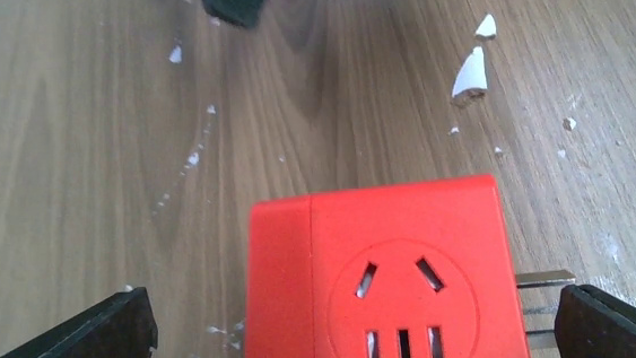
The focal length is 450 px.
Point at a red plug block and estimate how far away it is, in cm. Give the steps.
Position in the image: (384, 315)
Edge pixels: (247, 299), (517, 299)
Span in the image = 517 − 247 = 270 px
True span ≈ 5.7 cm
Distance = focal length × true span / span in the image = 450 × 5.7 / 270 = 9.5 cm
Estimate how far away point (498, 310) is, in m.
0.09
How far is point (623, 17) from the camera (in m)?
0.17
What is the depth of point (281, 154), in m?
0.18
